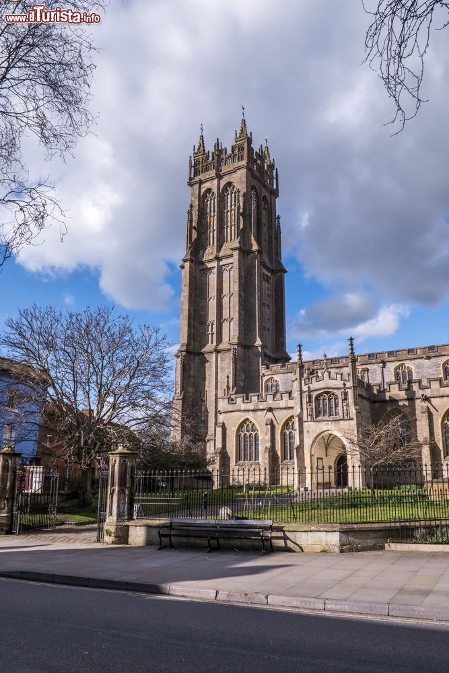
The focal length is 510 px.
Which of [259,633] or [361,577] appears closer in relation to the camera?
[259,633]

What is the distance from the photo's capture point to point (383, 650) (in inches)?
210

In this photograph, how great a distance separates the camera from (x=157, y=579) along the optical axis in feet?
30.9

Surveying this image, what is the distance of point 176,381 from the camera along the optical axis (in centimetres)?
5344

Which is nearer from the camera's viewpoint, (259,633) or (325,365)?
(259,633)

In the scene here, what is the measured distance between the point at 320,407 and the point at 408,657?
103 feet

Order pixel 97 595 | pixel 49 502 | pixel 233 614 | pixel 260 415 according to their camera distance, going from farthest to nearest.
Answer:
pixel 260 415, pixel 49 502, pixel 97 595, pixel 233 614

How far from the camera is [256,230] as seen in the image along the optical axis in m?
60.7

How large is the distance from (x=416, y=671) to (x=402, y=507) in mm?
13451

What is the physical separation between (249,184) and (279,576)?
5594cm

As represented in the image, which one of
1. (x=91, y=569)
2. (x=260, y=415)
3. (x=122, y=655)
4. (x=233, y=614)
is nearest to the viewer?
(x=122, y=655)

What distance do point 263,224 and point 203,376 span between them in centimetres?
2104

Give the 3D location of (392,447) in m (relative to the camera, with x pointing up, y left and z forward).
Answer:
(-7.23, -10.92, 33.28)

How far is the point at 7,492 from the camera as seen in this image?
17719mm

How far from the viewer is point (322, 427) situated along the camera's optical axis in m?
35.5

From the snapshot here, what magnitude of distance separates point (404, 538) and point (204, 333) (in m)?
45.6

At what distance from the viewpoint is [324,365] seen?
45844 millimetres

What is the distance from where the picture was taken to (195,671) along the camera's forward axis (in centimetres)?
466

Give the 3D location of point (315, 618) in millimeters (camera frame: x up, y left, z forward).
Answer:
(-3756, -1209, 6820)

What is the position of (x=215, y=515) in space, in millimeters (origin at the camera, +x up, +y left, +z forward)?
(-5974, 315, 17141)

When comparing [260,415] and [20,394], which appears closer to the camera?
[20,394]

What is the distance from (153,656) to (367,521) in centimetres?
909

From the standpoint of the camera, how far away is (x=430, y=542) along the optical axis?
1205 cm
